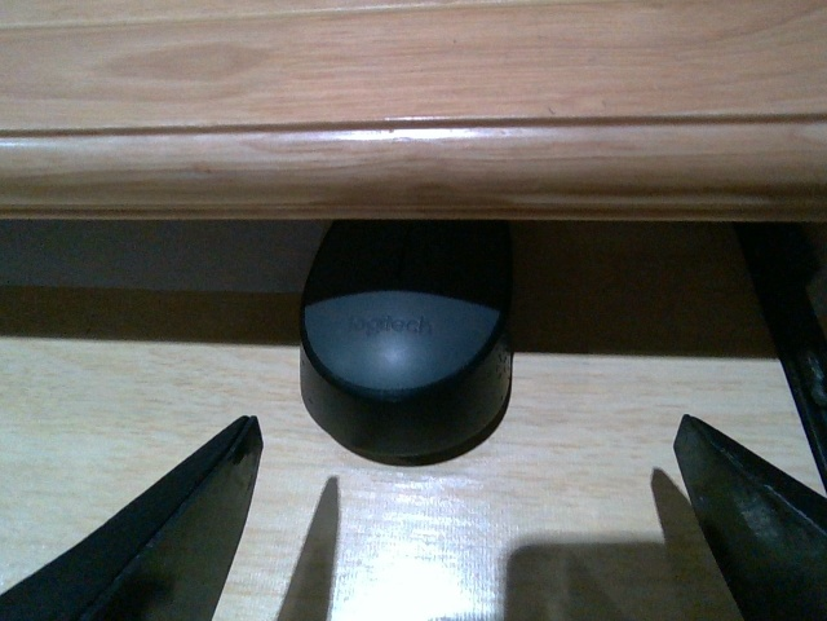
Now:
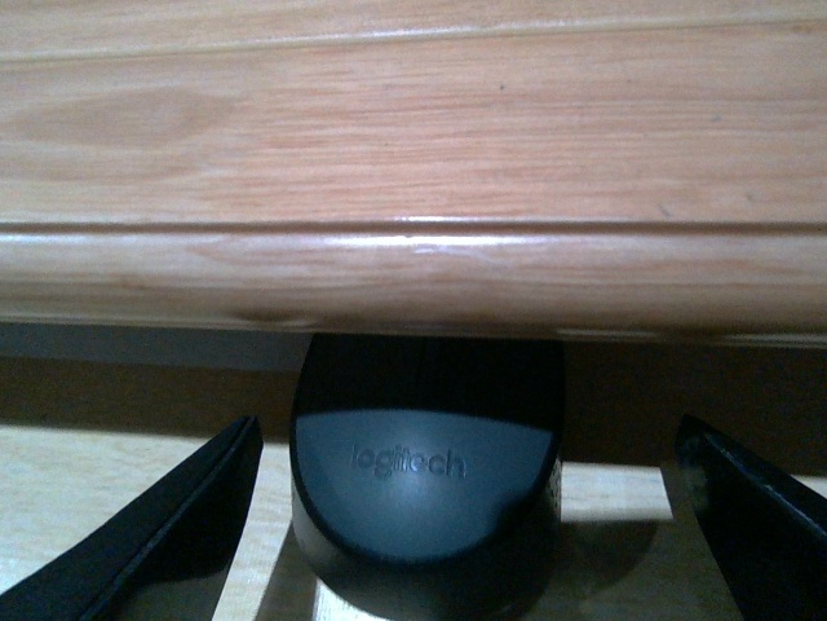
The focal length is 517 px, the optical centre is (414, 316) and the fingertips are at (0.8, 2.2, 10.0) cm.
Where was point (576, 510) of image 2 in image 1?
[524, 385]
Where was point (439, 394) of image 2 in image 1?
[415, 280]
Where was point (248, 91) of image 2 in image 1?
[278, 44]
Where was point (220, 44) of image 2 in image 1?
[253, 14]
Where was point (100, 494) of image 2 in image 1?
[140, 386]
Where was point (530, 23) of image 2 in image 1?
[477, 1]
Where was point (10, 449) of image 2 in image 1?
[61, 356]
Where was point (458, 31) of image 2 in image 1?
[426, 5]
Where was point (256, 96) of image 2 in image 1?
[284, 47]
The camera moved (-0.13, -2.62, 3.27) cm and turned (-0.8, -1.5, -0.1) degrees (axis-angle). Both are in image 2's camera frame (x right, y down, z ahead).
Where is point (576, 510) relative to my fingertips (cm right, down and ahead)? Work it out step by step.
In image 1: (524, 385)
Lens distortion: small
Without the rotation = (524, 385) rotated by (0.8, 1.5, 0.1) degrees = (538, 378)
Parallax in y = 378 - 510 = -132 px
Pixels from centre = 378 - 316 = 62 px
Depth = (focal length * move down - pixels from centre * move ahead) / parallax = (517 * (-2.62) - 62 * 3.27) / (-132) = (-1354.54 - 202.74) / (-132) = -1557.28 / (-132) = 11.8 cm
Right of the camera = (x - centre x) * depth / focal length = (576 - 414) * 11.8 / 517 = 3.7 cm
Down from the camera = (y - centre y) * depth / focal length = (510 - 316) * 11.8 / 517 = 4.4 cm
From the fingertips = (right, down, depth) - fingertips = (3.7, 4.4, 11.8) - (0.8, 2.2, 10.0) = (2.9, 2.2, 1.8) cm
Would closing now pinch that exact spot? no
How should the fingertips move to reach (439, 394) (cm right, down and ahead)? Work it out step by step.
In image 1: (415, 280)
Lens distortion: small
Without the rotation = (415, 280) rotated by (0.8, 1.5, 0.1) degrees = (429, 273)
Parallax in y = 273 - 394 = -121 px
Pixels from centre = 273 - 316 = -43 px
Depth = (focal length * move down - pixels from centre * move ahead) / parallax = (517 * (-2.62) - (-43) * 3.27) / (-121) = (-1354.54 - (-140.61)) / (-121) = -1213.93 / (-121) = 10.0 cm
Right of the camera = (x - centre x) * depth / focal length = (439 - 414) * 10.0 / 517 = 0.5 cm
Down from the camera = (y - centre y) * depth / focal length = (394 - 316) * 10.0 / 517 = 1.5 cm
From the fingertips = (right, down, depth) - fingertips = (0.5, 1.5, 10.0) - (0.8, 2.2, 10.0) = (-0.3, -0.7, 0.0) cm
Would closing now pinch that exact spot? yes
